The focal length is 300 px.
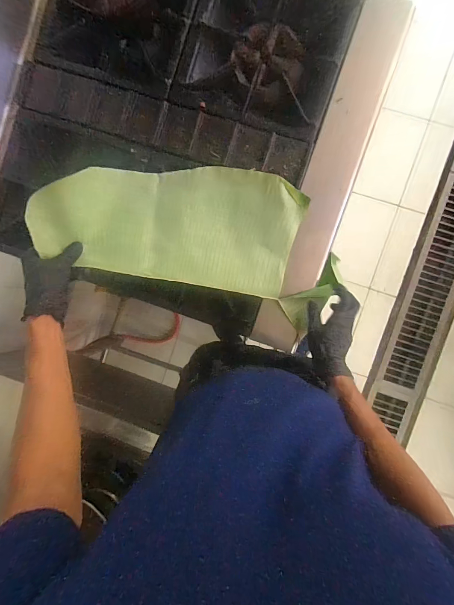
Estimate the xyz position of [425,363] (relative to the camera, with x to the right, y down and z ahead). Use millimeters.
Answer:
(926, 287, 1407)

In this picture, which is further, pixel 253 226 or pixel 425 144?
pixel 425 144

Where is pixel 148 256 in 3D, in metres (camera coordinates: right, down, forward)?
(-0.141, -0.081, 0.537)

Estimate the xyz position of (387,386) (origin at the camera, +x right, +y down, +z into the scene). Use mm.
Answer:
(749, 389, 1401)

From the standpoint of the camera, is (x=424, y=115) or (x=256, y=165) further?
(x=424, y=115)

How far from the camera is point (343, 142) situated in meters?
0.581

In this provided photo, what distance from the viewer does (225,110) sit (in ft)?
1.961

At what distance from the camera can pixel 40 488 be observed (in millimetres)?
356

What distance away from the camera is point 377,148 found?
53.00 inches

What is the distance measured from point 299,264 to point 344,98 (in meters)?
0.330

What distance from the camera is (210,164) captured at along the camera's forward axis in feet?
1.951

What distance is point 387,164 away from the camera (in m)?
1.357

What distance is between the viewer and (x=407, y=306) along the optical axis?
1.399 m

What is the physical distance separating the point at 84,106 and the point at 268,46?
0.389 m

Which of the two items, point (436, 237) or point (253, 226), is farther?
point (436, 237)

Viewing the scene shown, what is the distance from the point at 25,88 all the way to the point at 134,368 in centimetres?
109.5

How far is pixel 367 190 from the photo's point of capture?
1.399 meters

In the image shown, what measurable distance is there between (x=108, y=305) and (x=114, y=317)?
2.71 inches

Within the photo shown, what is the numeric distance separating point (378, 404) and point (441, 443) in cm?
32.0

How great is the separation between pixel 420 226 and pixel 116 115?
1357 mm

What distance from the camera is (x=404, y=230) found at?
138.5 cm
